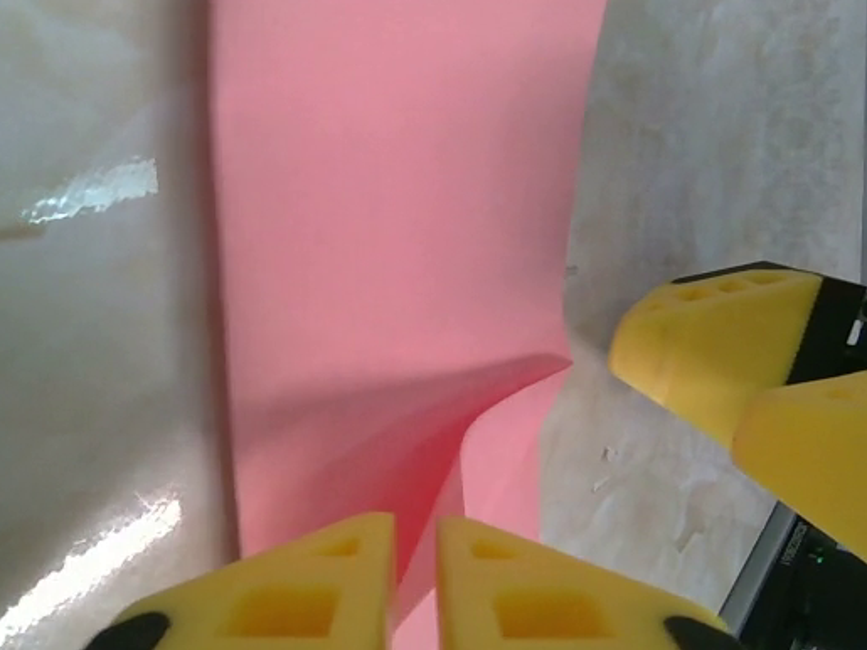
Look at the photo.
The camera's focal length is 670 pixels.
> How far is it, along the gripper's heading, from the fingertips to the thin pink-red paper sheet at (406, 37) in m?
Something like 0.079 m.
> How do I reposition the tool tip sideways and up or down so it's aimed at the thin pink-red paper sheet in m?
Roughly 0.003 m to the left and 0.062 m up.
